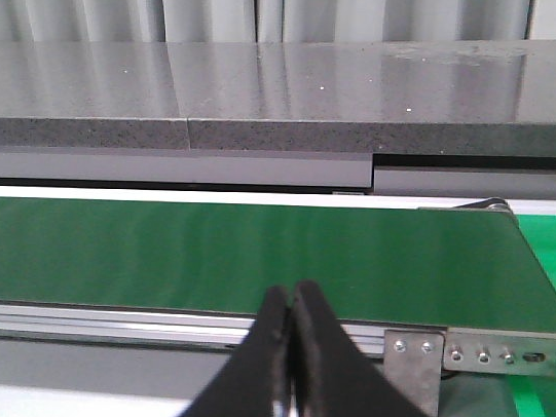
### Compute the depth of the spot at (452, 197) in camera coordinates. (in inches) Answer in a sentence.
In camera coordinates, the spot at (452, 197) has a depth of 24.3 inches.

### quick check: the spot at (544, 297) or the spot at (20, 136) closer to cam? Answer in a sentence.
In the depth comparison of the spot at (544, 297) and the spot at (20, 136), the closer one is the spot at (544, 297).

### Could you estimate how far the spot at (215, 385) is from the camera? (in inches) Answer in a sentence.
The distance from the camera to the spot at (215, 385) comes out to 3.0 inches.

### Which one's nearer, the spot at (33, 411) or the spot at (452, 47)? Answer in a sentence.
Looking at the spot at (33, 411) and the spot at (452, 47), what sits nearer the lens is the spot at (33, 411).

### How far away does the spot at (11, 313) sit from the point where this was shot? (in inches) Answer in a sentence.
In this image, the depth of the spot at (11, 313) is roughly 13.8 inches.

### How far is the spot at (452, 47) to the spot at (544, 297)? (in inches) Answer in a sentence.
The direct distance between the spot at (452, 47) and the spot at (544, 297) works out to 34.3 inches.

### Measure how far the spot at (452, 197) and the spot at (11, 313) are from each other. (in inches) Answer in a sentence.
The real-world distance between the spot at (452, 197) and the spot at (11, 313) is approximately 19.0 inches.

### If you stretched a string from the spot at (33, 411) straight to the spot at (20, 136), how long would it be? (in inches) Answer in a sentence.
The spot at (20, 136) lies at a distance from the spot at (33, 411) of about 16.5 inches.

